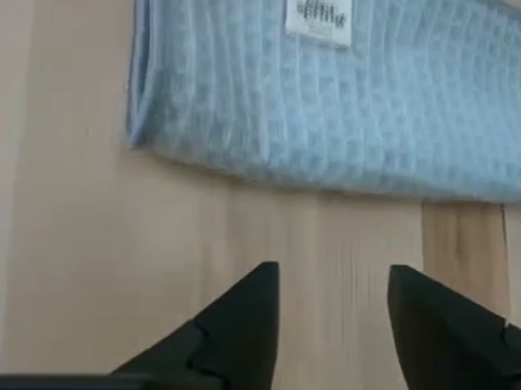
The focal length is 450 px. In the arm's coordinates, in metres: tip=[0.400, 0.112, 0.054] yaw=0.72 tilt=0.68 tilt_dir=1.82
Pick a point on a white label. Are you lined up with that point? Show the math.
White label: pixel (320, 0)
Going straight down, the gripper lands at: (284, 303)
Offset right in the picture: about 0.004 m
Offset up in the picture: about 0.100 m
Picture right, in the arm's axes = (cos(yaw), sin(yaw)) = (cos(0.72), sin(0.72)) = (0.752, 0.659)
Picture up, in the arm's axes = (-sin(yaw), cos(yaw)) = (-0.659, 0.752)
Move = offset right * picture right + offset up * picture up = 0.004 * (0.752, 0.659) + 0.100 * (-0.659, 0.752) = (-0.063, 0.078) m
New position = tip + move = (0.400, 0.112) + (-0.063, 0.078) = (0.337, 0.190) m
Distance to move = sqrt((-0.063)^2 + 0.078^2) = 0.100 m
Lined up (within 0.02 m)? 0.100 >= 0.02, so no
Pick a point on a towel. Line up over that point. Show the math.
Towel: pixel (434, 92)
Going straight down, the gripper lands at: (284, 303)
Offset right in the picture: about 0.052 m
Offset up in the picture: about 0.078 m
Picture right, in the arm's axes = (cos(yaw), sin(yaw)) = (cos(0.72), sin(0.72)) = (0.752, 0.659)
Picture up, in the arm's axes = (-sin(yaw), cos(yaw)) = (-0.659, 0.752)
Move = offset right * picture right + offset up * picture up = 0.052 * (0.752, 0.659) + 0.078 * (-0.659, 0.752) = (-0.012, 0.093) m
New position = tip + move = (0.400, 0.112) + (-0.012, 0.093) = (0.388, 0.205) m
Distance to move = sqrt((-0.012)^2 + 0.093^2) = 0.094 m
Lined up already (within 0.02 m)? 0.094 >= 0.02, so no
